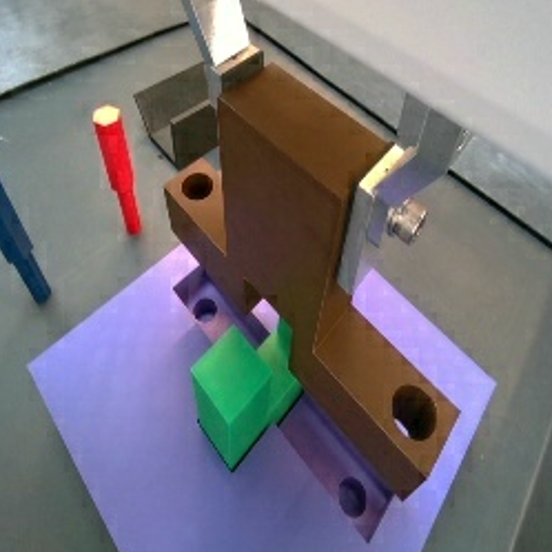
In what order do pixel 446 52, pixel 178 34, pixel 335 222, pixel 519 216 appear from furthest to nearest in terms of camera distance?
pixel 178 34
pixel 519 216
pixel 335 222
pixel 446 52

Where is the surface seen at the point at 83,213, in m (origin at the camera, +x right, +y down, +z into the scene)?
(-0.205, -0.050, 0.364)

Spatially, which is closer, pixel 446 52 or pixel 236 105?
pixel 446 52

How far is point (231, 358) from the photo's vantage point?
0.179 metres

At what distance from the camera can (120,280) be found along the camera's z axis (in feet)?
1.074

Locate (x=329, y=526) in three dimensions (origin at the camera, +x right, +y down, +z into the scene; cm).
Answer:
(3.0, 10.6, 19.5)

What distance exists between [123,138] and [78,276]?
0.109m

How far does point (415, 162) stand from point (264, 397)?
4.86 inches

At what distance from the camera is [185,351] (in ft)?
0.784

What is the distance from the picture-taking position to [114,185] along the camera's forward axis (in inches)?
12.36

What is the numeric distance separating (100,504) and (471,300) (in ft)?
1.140

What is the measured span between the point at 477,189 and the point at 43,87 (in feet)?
1.911

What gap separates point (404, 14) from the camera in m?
0.064

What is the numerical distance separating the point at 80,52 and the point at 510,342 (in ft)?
1.980

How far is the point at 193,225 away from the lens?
0.210 meters

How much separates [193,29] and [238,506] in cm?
18.1

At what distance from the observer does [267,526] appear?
0.192 meters

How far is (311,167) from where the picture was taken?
0.388 feet

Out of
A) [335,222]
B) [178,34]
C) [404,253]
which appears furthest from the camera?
[178,34]

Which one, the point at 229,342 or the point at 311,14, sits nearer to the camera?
the point at 311,14

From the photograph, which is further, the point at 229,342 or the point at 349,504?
the point at 349,504

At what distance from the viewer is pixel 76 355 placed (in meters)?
0.229

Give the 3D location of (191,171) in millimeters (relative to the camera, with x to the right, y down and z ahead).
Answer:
(-55, -51, 225)
